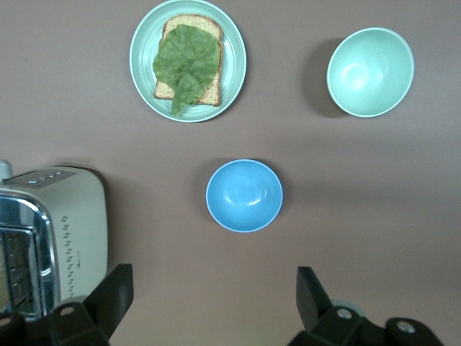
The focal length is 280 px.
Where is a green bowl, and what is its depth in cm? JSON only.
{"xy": [370, 71], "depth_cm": 47.8}
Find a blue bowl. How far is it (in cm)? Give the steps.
Pixel: (243, 190)
Edges: (206, 196), (282, 196)
Apparent size = 282 - 206 = 76 px
Actual size ≈ 13.6 cm
Distance = focal length · actual size / apparent size = 280 · 13.6 / 76 = 50.1 cm
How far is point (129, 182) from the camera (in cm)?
55.0
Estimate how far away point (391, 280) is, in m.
0.581
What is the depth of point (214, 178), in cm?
49.4
